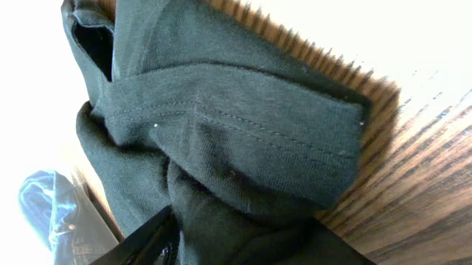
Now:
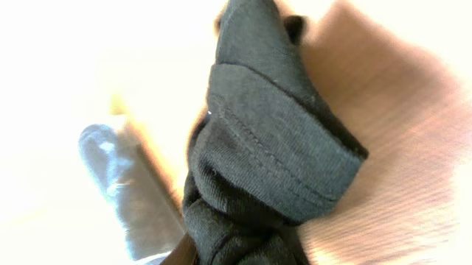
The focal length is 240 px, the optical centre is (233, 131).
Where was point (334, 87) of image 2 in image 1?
hidden
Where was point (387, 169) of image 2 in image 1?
hidden
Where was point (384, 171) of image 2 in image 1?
hidden
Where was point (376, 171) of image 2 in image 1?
hidden
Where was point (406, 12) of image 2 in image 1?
out of view
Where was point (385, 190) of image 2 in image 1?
hidden
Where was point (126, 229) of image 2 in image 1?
out of view
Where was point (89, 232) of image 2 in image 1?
out of view
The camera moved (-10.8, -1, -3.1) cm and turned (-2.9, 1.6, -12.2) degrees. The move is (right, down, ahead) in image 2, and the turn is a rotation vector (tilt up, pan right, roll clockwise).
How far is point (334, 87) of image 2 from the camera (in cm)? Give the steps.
Match in image 1: hidden, so can't triangulate
Estimated depth ≈ 15.9 cm
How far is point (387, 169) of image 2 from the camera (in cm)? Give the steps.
Match in image 1: hidden, so can't triangulate
Estimated depth ≈ 14.9 cm
